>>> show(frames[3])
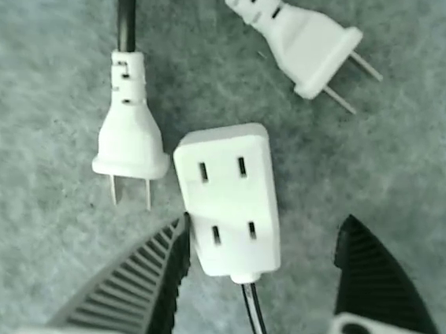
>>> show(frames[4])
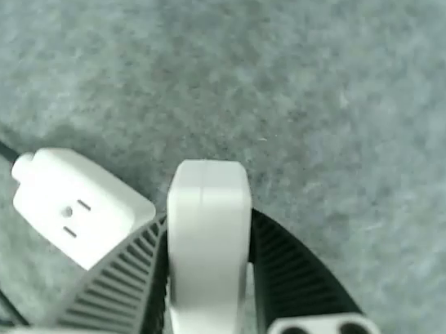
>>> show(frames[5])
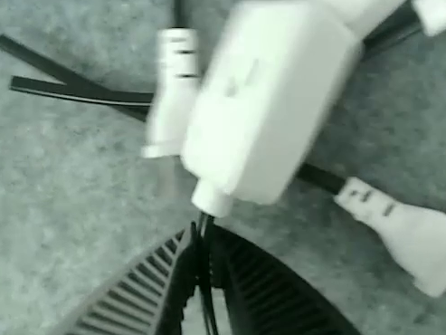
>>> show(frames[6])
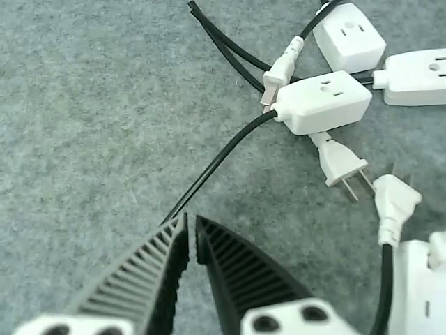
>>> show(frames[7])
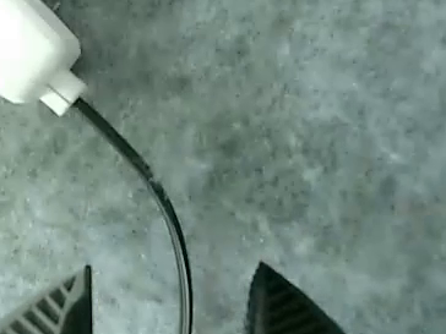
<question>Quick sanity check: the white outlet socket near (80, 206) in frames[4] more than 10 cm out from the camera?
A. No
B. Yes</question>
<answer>B</answer>
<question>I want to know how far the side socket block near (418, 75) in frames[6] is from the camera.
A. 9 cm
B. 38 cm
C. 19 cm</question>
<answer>C</answer>
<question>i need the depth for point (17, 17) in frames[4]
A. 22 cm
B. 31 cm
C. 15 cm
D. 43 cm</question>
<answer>C</answer>
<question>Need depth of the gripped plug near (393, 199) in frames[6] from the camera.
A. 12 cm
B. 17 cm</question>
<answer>B</answer>
